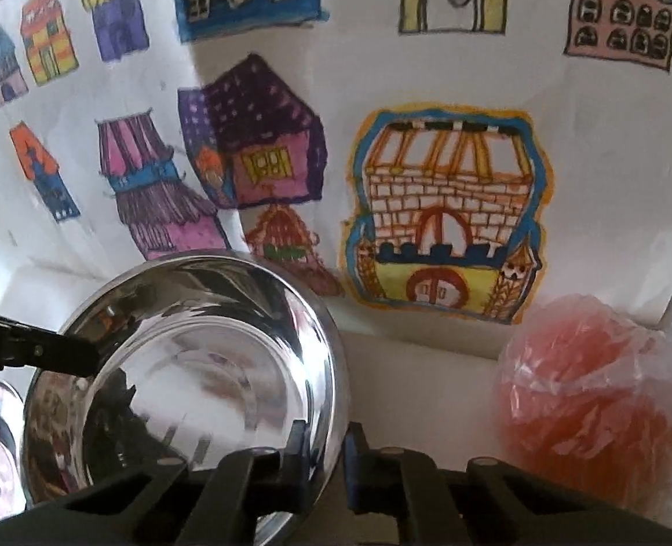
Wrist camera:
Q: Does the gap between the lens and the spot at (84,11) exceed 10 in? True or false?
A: False.
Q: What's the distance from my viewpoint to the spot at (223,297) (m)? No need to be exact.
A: 0.19 m.
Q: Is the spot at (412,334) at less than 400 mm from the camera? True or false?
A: True.
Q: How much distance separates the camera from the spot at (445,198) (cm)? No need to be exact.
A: 16 cm.
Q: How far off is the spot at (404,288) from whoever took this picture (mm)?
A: 192 mm.
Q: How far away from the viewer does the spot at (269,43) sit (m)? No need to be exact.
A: 0.14 m.
